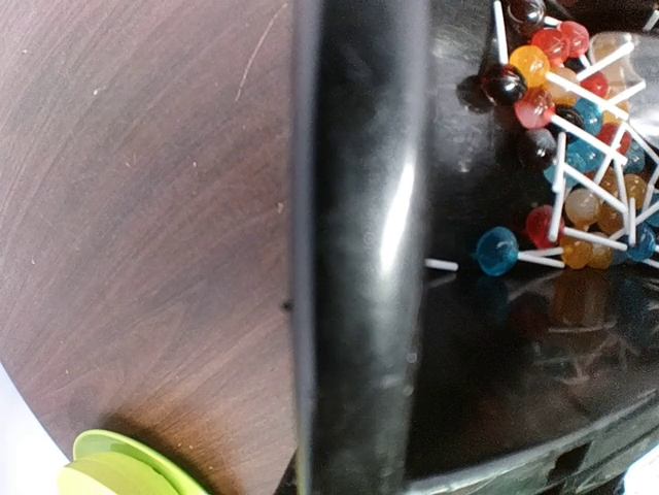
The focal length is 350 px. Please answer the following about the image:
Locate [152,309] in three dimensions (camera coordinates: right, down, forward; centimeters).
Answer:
(-10.5, 2.9, 17.5)

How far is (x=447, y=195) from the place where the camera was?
0.463ft

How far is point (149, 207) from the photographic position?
0.537ft

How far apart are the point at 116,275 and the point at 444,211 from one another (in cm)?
18.0

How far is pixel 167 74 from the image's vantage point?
0.490ft

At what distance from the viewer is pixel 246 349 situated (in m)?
0.172

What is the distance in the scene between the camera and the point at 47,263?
0.182 metres

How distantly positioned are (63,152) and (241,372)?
17.8 centimetres

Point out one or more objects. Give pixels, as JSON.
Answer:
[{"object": "black tray", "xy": [360, 258]}]

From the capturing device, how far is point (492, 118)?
132 mm

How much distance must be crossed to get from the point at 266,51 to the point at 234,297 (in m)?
0.122

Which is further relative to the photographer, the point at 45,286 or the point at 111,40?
the point at 45,286

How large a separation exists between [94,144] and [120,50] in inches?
2.29

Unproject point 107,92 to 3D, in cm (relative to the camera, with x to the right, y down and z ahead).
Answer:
(-13.4, -9.6, 15.4)

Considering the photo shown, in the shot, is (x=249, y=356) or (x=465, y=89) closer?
(x=465, y=89)

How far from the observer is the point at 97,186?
0.166m

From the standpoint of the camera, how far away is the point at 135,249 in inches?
6.67
